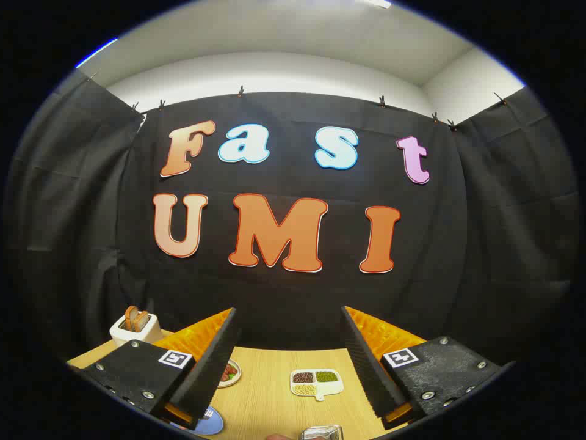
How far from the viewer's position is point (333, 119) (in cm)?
77.5

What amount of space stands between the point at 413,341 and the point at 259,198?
0.700 metres

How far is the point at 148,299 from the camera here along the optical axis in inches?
29.23

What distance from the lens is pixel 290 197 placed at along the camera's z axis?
0.731 metres

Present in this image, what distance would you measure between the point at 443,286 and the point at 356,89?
1.229 meters

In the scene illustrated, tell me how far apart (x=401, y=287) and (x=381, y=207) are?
0.388 m

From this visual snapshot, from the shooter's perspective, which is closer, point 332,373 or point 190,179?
point 332,373

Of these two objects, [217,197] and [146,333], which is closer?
[146,333]

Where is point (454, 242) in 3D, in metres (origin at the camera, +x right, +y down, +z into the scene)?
(0.761, 0.112, 0.708)

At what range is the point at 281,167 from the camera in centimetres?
74.6

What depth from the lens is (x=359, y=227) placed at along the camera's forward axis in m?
0.716

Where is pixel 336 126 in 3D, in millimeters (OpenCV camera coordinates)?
(186, -465, 768)

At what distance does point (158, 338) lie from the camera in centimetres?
42.3

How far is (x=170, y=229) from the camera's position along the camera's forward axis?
73.4 cm

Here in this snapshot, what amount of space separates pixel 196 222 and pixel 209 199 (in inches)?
4.52

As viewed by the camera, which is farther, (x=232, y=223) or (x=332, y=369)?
(x=232, y=223)

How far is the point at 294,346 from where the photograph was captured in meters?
0.669

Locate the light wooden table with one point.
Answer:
(268, 396)
